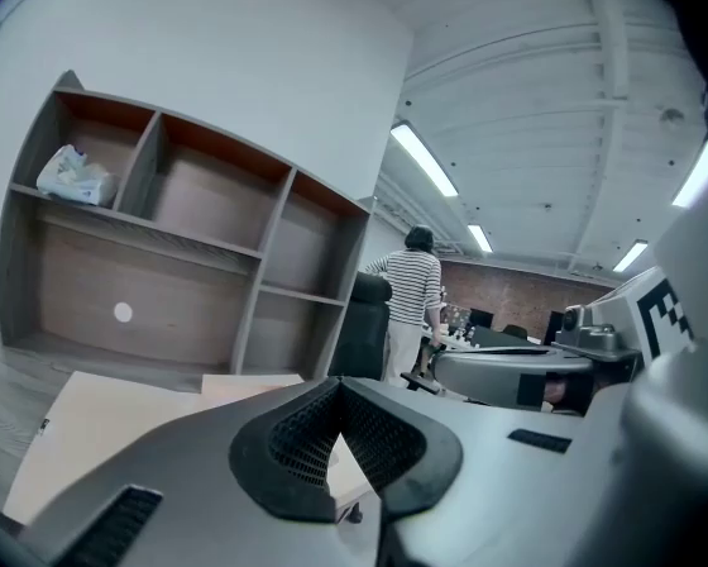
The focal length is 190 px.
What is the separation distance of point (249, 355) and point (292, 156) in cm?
61.0

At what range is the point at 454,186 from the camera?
1.930 meters

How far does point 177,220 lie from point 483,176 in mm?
3003

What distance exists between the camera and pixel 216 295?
16.75 inches

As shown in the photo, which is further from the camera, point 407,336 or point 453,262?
point 453,262

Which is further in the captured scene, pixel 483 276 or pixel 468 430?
pixel 483 276

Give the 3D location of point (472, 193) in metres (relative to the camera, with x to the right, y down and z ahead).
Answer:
(1.784, -1.339, 2.482)

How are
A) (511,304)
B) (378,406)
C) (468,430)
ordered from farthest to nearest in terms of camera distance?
(511,304) > (378,406) > (468,430)

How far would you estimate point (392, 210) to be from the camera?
3.798m

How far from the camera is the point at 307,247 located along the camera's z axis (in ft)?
1.864

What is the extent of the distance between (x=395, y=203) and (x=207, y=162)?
3.570m

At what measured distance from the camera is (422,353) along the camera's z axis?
2.464 meters

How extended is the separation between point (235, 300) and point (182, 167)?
36.9 centimetres

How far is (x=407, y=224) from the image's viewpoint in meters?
4.256

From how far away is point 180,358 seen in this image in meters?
0.378

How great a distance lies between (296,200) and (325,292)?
0.300m

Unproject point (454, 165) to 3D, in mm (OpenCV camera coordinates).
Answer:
(1308, -1501, 2085)

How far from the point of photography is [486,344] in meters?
1.739

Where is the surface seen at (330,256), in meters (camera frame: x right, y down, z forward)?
(-0.077, -0.090, 0.622)

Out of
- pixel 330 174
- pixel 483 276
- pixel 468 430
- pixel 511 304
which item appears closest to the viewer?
pixel 468 430

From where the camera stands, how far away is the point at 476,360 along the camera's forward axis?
110mm

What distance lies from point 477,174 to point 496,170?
0.837 feet

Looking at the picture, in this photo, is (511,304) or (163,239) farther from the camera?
(511,304)
